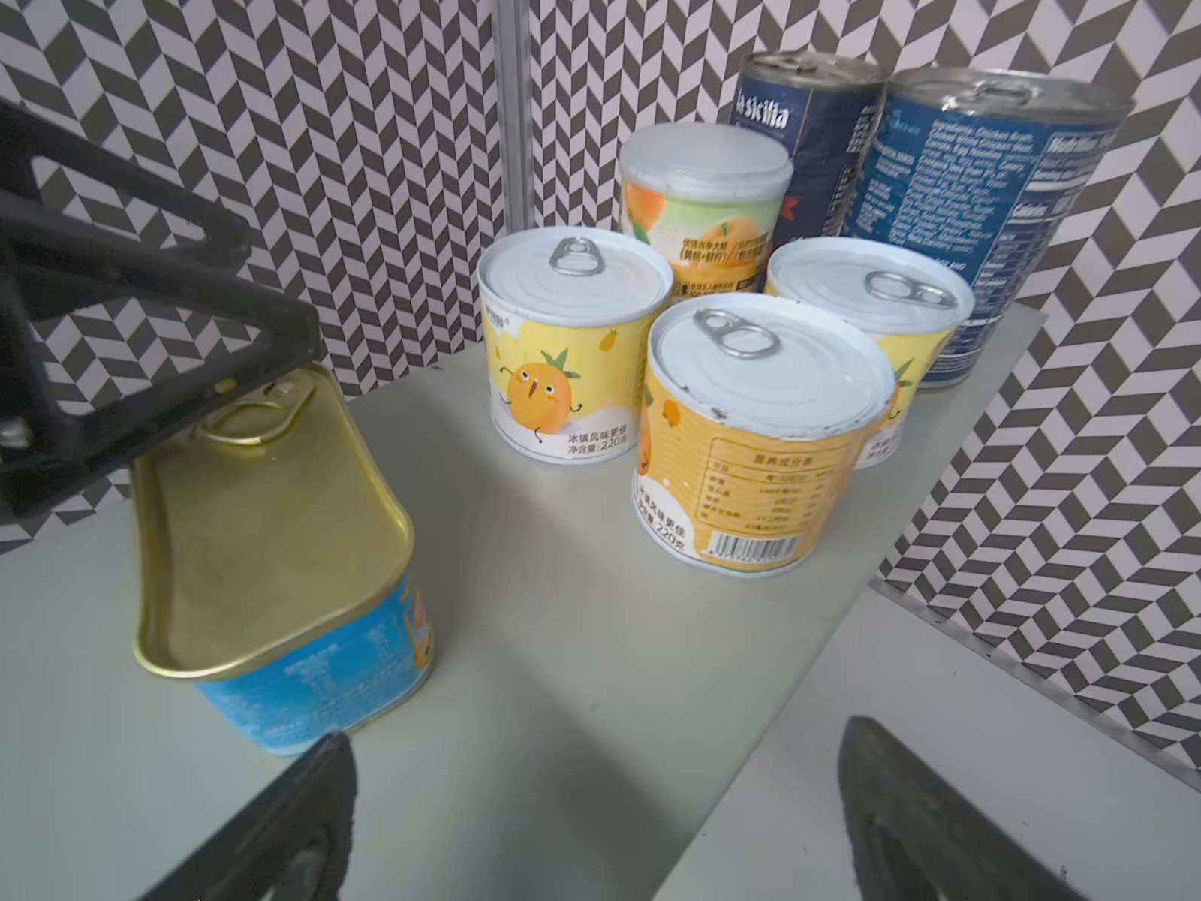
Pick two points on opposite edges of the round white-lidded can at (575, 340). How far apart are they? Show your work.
Physical size: about 9.8 cm
Opposite edges: (575, 227), (575, 462)
Apparent size = 462 - 227 = 235 px
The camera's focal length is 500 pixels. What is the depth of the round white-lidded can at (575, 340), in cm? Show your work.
Depth = focal length * physical size / apparent size = 500 * 9.8 / 235 = 20.9 cm
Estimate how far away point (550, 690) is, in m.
0.149
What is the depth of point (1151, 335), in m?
0.374
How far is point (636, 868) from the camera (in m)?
0.121
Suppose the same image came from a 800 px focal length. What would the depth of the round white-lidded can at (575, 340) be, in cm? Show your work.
Depth = focal length * physical size / apparent size = 800 * 9.8 / 235 = 33.4 cm
